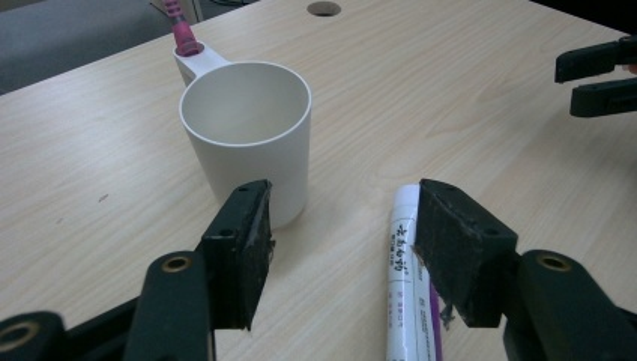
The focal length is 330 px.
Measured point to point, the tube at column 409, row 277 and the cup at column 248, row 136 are 15 centimetres apart.
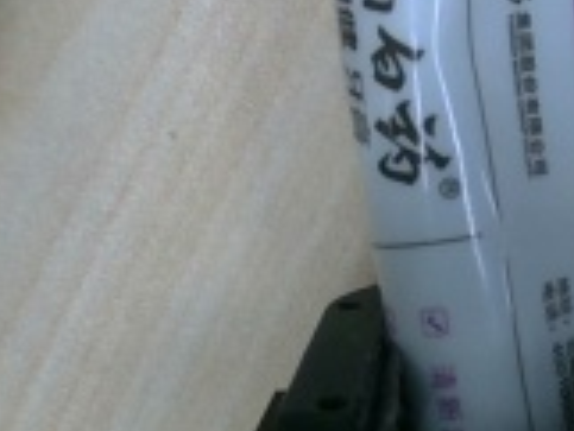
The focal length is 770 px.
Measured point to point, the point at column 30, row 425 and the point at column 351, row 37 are 8 centimetres apart.
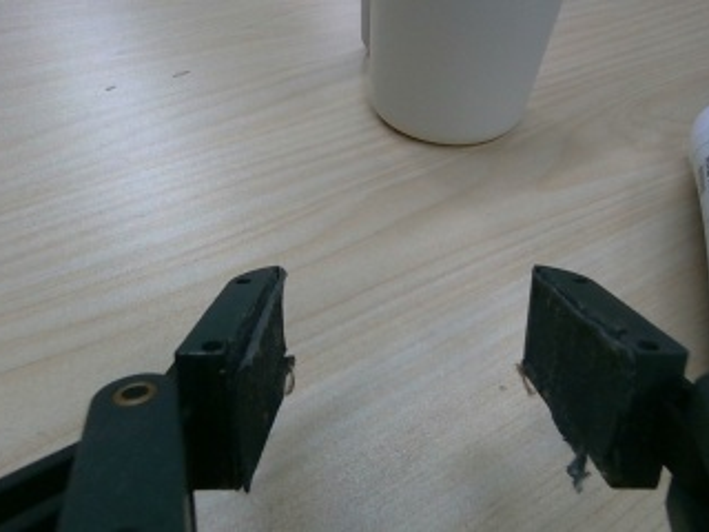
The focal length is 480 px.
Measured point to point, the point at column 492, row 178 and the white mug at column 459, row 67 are 4 centimetres apart.
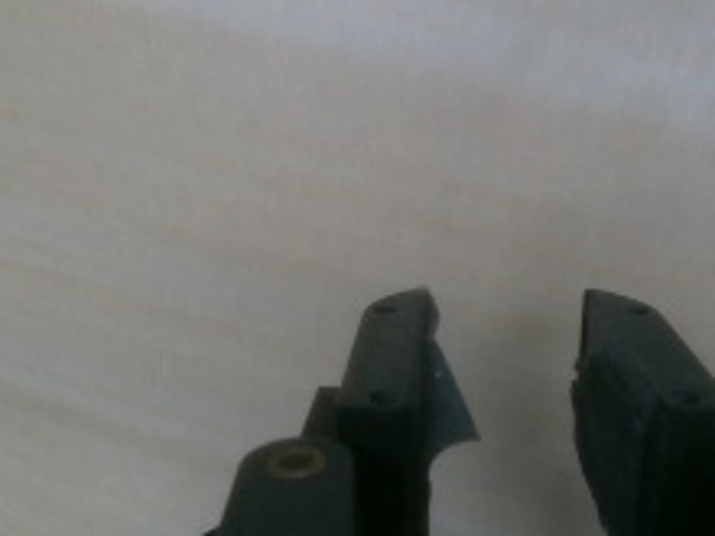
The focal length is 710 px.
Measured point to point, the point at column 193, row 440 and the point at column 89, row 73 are 7 centimetres apart.
